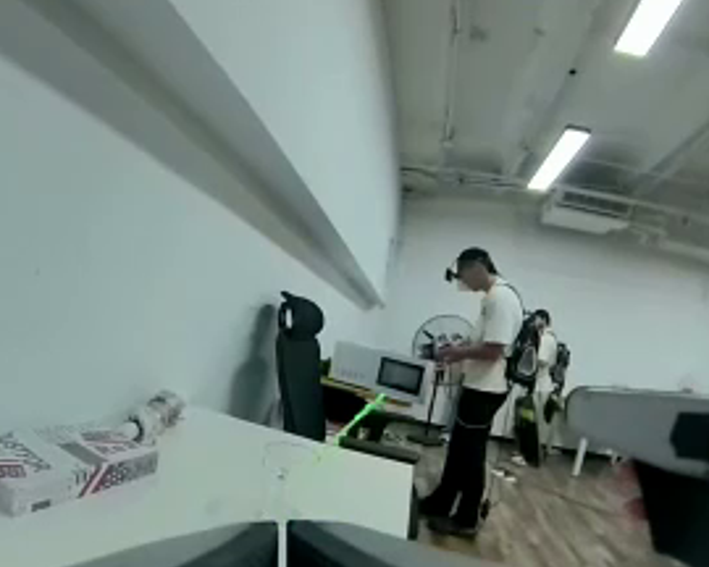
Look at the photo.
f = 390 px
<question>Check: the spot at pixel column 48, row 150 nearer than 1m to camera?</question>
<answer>yes</answer>
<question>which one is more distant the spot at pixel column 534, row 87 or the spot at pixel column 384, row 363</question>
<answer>spot at pixel column 534, row 87</answer>
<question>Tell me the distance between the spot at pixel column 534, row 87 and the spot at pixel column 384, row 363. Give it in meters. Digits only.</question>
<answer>2.80</answer>
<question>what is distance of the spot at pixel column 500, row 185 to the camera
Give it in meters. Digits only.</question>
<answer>4.84</answer>
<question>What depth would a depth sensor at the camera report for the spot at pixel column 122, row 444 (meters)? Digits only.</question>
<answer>0.52</answer>
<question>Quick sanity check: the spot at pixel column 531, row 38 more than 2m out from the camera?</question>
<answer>yes</answer>
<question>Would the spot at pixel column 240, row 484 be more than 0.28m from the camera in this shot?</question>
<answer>yes</answer>
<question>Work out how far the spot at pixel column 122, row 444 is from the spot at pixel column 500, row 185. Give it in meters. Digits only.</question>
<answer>5.04</answer>
